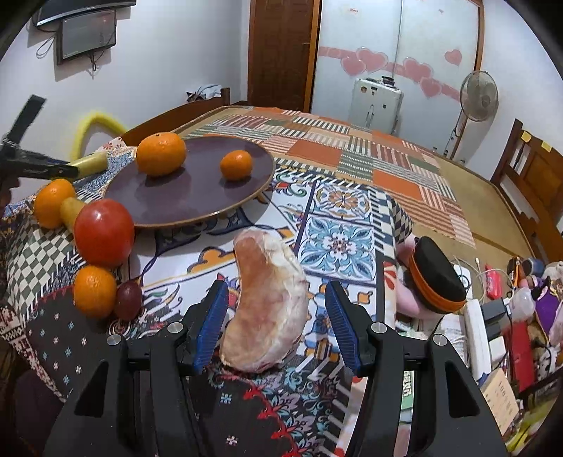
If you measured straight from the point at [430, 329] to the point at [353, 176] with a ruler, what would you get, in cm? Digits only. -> 50.3
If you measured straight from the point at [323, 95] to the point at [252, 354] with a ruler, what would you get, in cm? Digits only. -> 214.3
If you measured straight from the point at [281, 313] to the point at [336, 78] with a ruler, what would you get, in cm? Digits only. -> 210.9
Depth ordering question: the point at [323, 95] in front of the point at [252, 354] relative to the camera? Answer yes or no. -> no
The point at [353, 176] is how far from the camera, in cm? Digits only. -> 64.4
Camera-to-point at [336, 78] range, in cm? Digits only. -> 155.0
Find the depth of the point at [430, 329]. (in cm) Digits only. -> 28.6
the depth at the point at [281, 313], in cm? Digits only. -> 11.1
